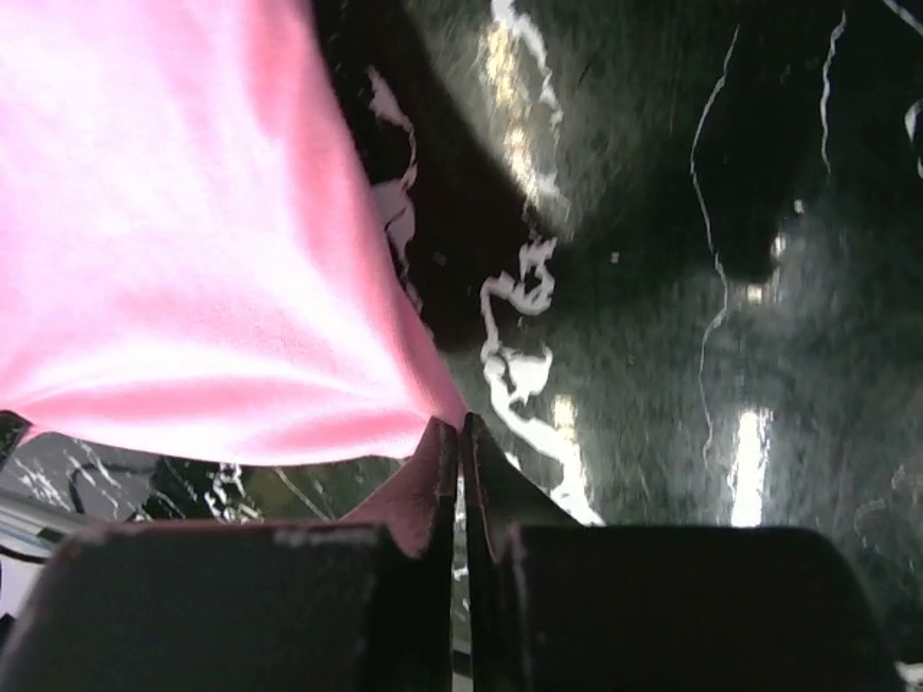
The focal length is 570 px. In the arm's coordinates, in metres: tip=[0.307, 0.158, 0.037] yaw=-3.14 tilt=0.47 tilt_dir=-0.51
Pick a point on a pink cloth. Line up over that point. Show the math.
Pink cloth: at (206, 306)
Where the gripper would land: (504, 357)
Gap right in the image ~ -0.093 m
Gap up in the image ~ 0.010 m
Image right, in the arm's axes = (cos(yaw), sin(yaw)) = (cos(-3.14), sin(-3.14)) = (-1.000, -0.002)
Image up, in the arm's axes = (-sin(yaw), cos(yaw)) = (0.002, -1.000)
Move = gap right * image right + gap up * image up = -0.093 * (-1.000, -0.002) + 0.010 * (0.002, -1.000) = (0.093, -0.010) m
Goal = tip + move = (0.307, 0.158) + (0.093, -0.010) = (0.400, 0.148) m
Distance to move = sqrt(0.093**2 + (-0.010)**2) = 0.094 m
Lined up to begin with (within 0.02 m)? 0.094 >= 0.02, so no
